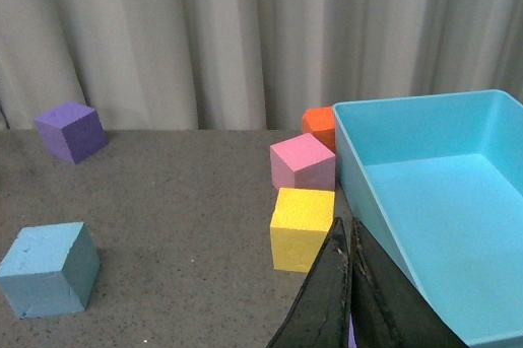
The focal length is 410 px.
**Do you know how wide the purple cube at <71, 132> is?**
3.3 inches

**What is the distance between the purple cube at <71, 132> and the pink cube at <304, 163>, measured point to point?**
13.2 inches

